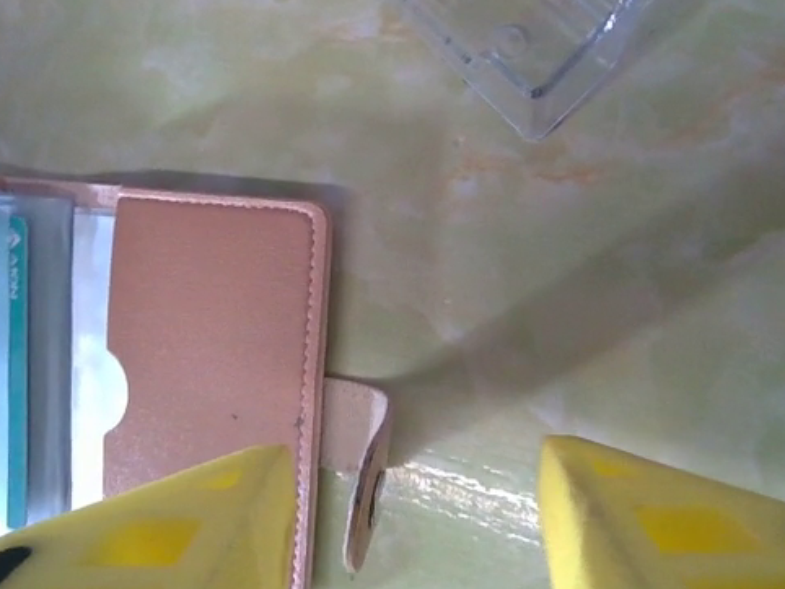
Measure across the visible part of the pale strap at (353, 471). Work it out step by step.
Physical size ≈ 4.5 cm
Opposite edges: (349, 571), (358, 383)
Size in pixels = √((358 − 349)² + (571 − 383)²) = 188 px
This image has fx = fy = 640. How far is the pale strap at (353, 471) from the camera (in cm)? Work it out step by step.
Distance = focal length × physical size / size in pixels = 640 × 4.5 / 188 = 15.3 cm
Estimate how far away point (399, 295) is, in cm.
14.6
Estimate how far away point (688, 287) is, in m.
0.13
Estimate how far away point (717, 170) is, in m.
0.12
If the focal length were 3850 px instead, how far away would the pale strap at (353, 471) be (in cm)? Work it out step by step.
Distance = focal length × physical size / size in pixels = 3850 × 4.5 / 188 = 92.2 cm
